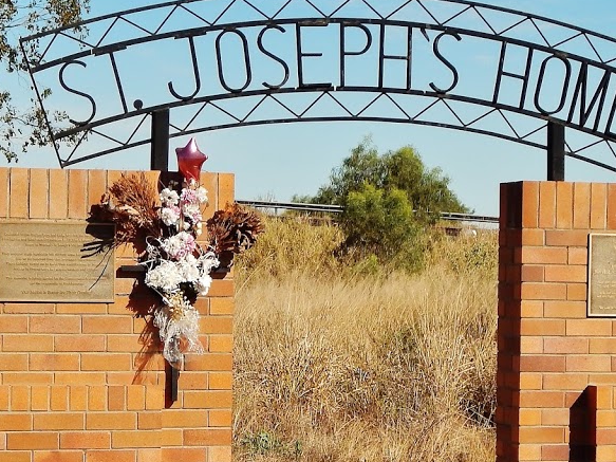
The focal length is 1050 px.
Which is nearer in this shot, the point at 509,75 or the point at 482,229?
the point at 509,75

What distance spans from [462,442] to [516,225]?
418 cm

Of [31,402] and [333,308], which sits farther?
[333,308]

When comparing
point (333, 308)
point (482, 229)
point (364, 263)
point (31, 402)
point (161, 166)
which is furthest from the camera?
point (482, 229)

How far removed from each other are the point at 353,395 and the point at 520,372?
4.66m

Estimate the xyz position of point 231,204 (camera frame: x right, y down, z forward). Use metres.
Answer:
(-0.43, -0.15, 5.96)

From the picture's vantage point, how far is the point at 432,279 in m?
14.4

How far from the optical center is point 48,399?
5.53 metres

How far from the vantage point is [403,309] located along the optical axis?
39.3 feet

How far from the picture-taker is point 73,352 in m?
5.85

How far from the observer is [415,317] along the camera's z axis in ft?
38.1

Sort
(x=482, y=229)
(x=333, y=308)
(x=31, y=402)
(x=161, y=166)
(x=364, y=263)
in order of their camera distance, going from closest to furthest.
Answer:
(x=31, y=402)
(x=161, y=166)
(x=333, y=308)
(x=364, y=263)
(x=482, y=229)

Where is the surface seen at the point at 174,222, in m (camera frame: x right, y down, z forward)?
(-0.73, -0.05, 5.78)

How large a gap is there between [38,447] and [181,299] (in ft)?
3.51

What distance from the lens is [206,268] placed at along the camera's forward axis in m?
5.78

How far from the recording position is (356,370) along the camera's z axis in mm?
10730

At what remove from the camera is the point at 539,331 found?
20.0 feet

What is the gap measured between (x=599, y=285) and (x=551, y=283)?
0.31 meters

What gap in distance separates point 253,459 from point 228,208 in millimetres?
4046

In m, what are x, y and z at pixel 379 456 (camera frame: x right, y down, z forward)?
(0.66, 2.06, 9.59)

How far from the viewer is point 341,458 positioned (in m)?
9.58

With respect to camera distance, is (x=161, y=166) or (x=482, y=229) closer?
(x=161, y=166)

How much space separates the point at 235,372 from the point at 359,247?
12.6 m
